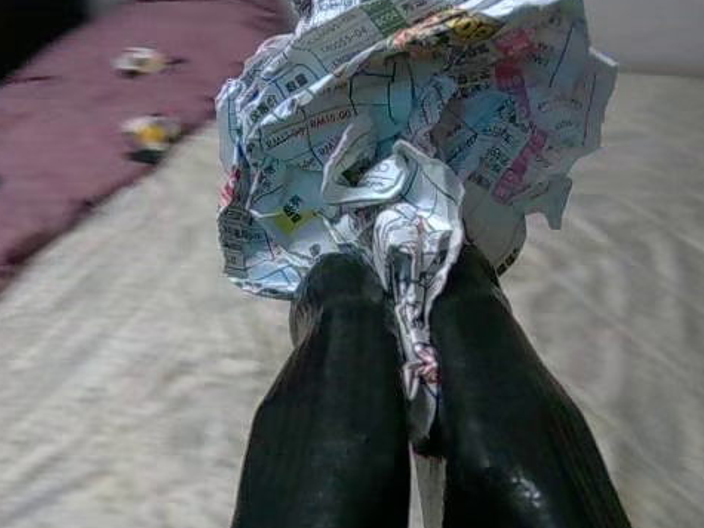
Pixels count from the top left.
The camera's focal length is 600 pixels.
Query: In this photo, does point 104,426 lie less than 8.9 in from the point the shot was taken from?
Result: No
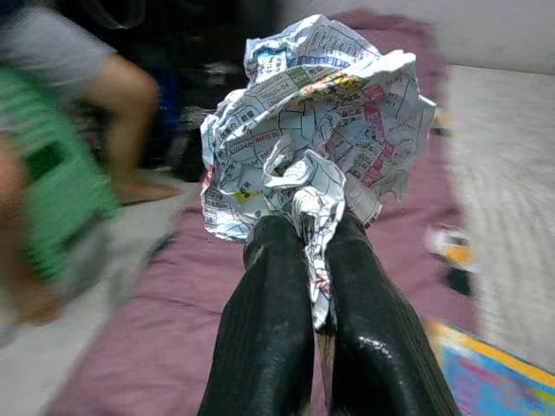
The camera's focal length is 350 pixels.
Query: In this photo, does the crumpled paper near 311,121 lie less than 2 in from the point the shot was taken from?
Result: No
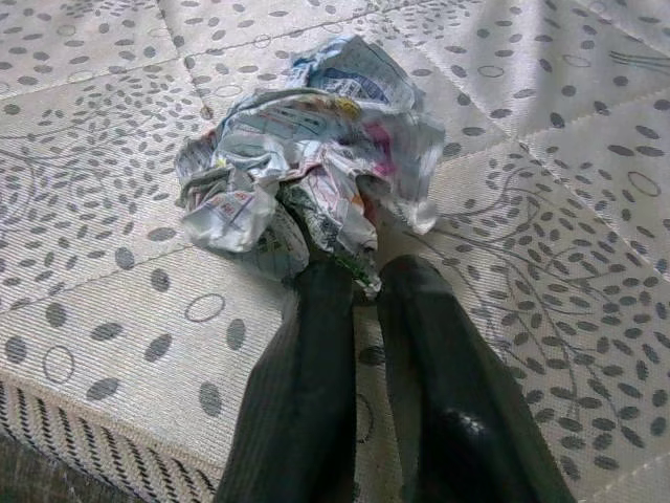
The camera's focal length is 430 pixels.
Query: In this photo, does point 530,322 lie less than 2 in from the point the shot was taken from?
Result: No
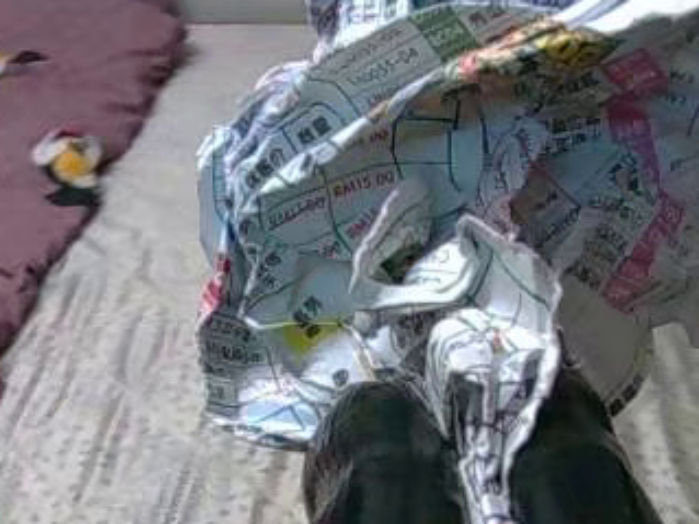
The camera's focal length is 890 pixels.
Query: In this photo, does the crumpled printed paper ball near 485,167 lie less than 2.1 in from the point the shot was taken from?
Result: No
